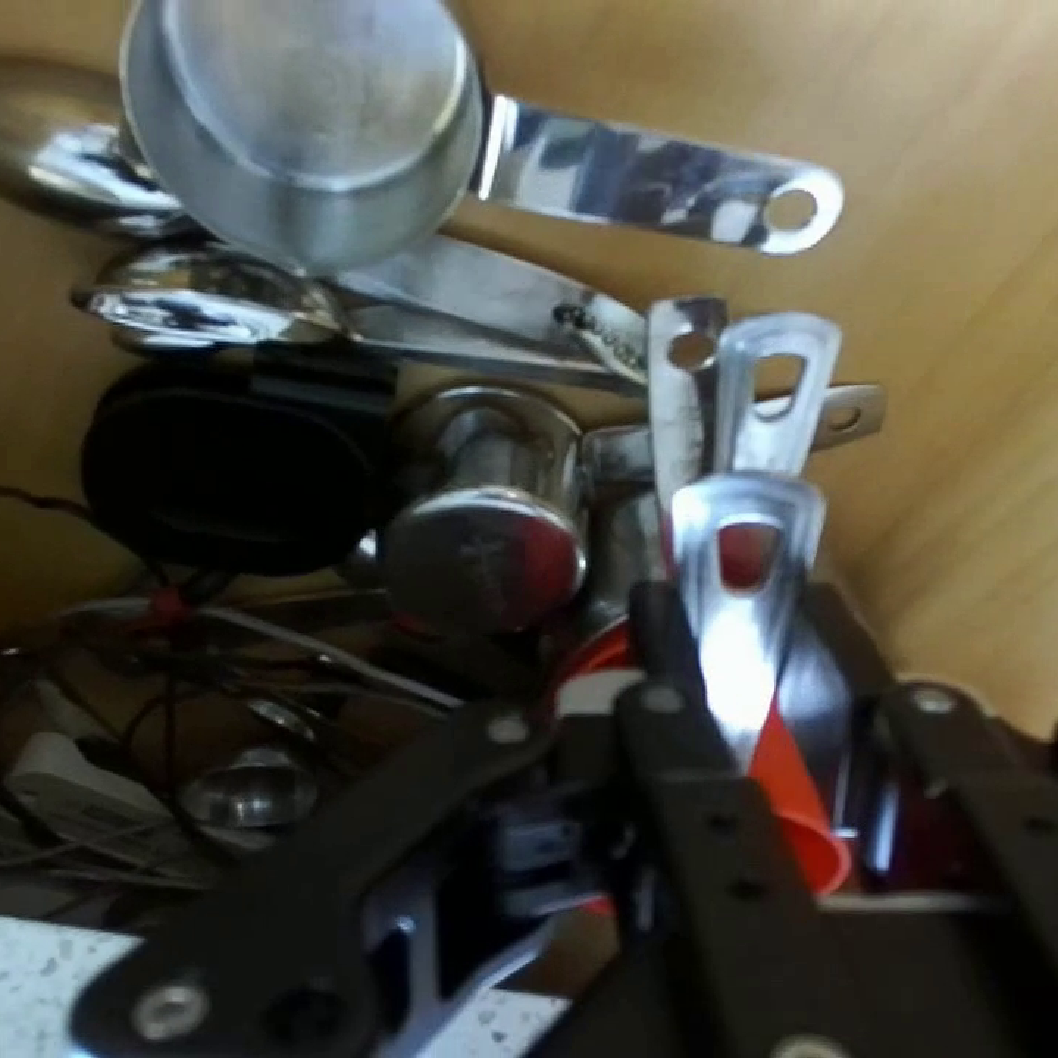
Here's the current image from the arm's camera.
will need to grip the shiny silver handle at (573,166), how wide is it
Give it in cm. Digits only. 1.6
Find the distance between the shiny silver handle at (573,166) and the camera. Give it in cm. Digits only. 17.8
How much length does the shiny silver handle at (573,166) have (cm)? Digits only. 6.1
